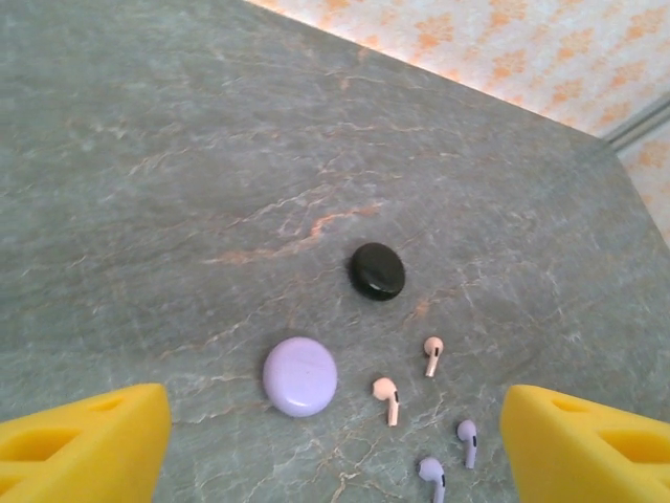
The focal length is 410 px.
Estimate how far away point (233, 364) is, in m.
0.26
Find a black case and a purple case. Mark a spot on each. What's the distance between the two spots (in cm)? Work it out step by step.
Black case: at (377, 270), depth ~ 32.6 cm
Purple case: at (299, 375), depth ~ 25.6 cm
Gap across the image ~ 8.4 cm
Depth gap = 32.6 - 25.6 = 7.0 cm
Straight-line distance = sqrt(gap across the image**2 + depth gap**2) = sqrt(8.4**2 + 7.0**2) = 10.9 cm
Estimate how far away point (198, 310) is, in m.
0.27
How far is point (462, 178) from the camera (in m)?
0.48
